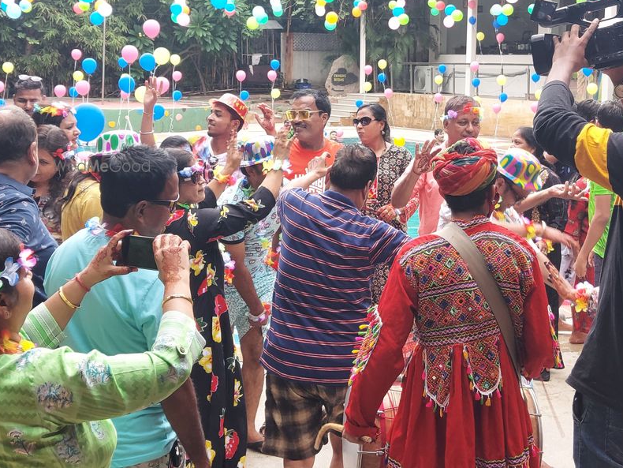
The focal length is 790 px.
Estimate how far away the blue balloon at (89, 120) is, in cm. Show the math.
Opposite edges: (87, 103), (87, 142)
True size ≈ 32.4 cm
Size in the image = 142 − 103 = 39 px
Depth = focal length × true size / size in the image = 790 × 32.4 / 39 = 656.3 cm
